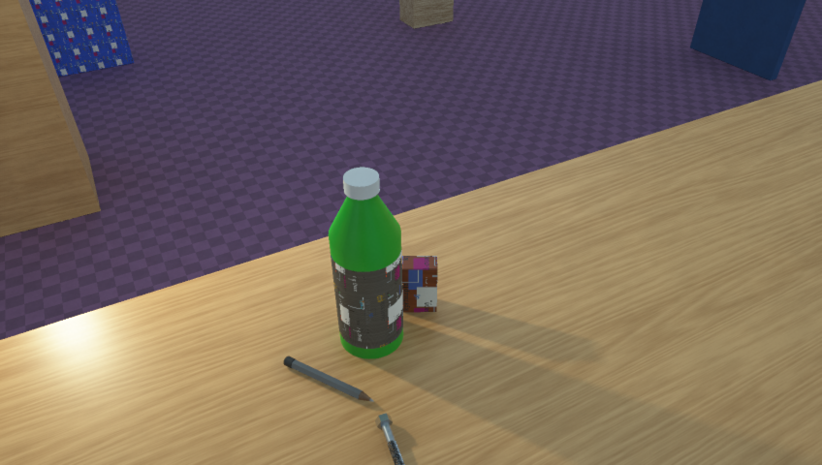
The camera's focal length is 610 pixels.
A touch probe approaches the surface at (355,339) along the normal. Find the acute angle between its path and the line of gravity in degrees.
90

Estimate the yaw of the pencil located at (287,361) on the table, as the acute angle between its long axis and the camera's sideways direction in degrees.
29

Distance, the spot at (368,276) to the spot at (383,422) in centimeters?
12.7

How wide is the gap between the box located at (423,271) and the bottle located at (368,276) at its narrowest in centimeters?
1.2

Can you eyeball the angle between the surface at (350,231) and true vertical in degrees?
27

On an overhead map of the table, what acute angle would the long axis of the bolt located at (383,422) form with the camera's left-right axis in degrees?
71

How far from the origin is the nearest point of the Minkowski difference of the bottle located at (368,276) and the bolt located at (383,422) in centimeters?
7.2

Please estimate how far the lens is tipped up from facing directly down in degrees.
52

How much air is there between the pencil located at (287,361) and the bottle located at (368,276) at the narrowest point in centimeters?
3.5

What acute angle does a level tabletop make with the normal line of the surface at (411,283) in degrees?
0

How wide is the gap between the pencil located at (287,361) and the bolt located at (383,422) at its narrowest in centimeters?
2.0

